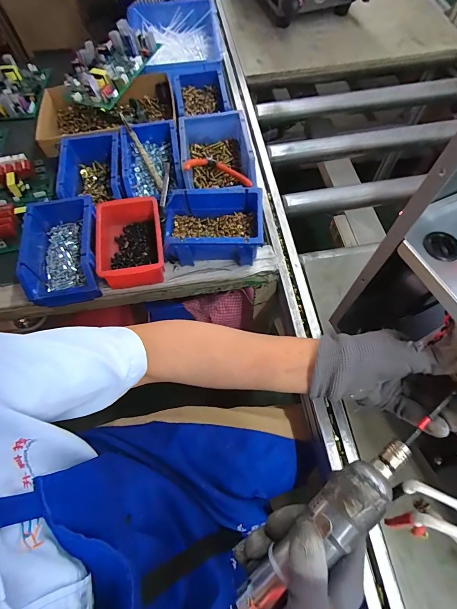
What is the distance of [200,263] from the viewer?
0.526 m

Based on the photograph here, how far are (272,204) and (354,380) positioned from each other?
1.395 feet

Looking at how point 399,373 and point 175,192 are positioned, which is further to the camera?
point 175,192

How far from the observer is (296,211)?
0.658m

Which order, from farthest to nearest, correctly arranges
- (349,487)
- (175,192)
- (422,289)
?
1. (175,192)
2. (422,289)
3. (349,487)

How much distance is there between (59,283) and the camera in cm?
49.9

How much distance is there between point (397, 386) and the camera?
0.312 meters

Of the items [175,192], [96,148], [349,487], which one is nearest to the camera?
[349,487]

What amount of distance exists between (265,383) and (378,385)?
4.20 inches

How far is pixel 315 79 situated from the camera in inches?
33.37

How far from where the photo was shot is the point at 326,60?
0.803m

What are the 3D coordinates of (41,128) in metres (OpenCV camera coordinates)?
(-0.407, -0.383, 0.687)

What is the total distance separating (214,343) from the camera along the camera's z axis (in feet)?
1.082

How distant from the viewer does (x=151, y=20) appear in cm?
77.8

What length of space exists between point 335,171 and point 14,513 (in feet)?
3.837

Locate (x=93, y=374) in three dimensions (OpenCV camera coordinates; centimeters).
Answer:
(-12.4, 6.5, 29.1)

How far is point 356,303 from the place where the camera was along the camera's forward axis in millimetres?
475

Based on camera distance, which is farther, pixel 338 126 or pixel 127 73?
pixel 338 126

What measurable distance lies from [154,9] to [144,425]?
98.5cm

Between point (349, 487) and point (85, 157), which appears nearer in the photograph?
point (349, 487)

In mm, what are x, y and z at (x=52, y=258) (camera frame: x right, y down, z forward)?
(-284, -74, 508)

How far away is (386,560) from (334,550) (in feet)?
0.667

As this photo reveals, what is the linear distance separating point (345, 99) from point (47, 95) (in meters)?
0.679
